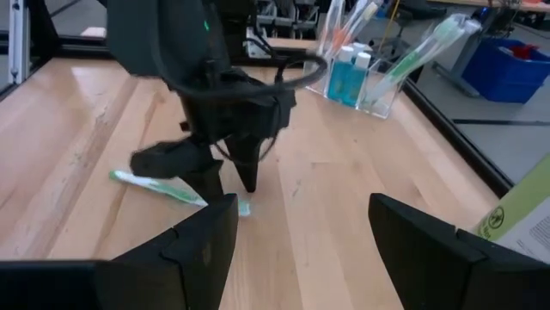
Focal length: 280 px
I need to know: is the spot at [182, 16] nearer the camera than the spot at [350, 30] is? Answer yes or no.
Answer: Yes
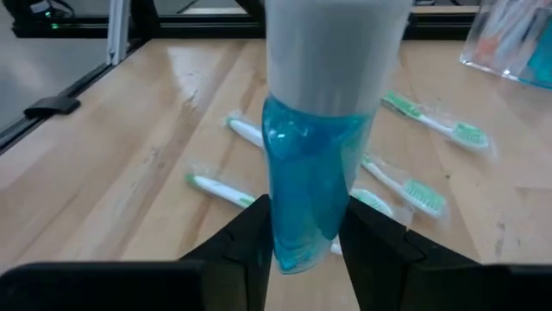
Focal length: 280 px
I need to know: is the spot at [458, 223] nearer the camera than the spot at [415, 79] is? Answer yes or no.
Answer: Yes
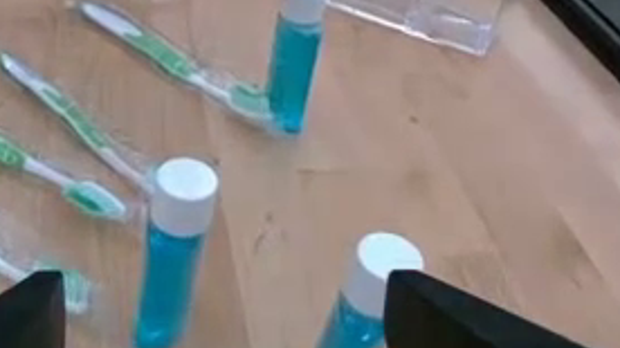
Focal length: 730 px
I need to know: is the spot at [239, 158] nearer the camera than the spot at [70, 34] is? Answer yes or no.
Answer: Yes
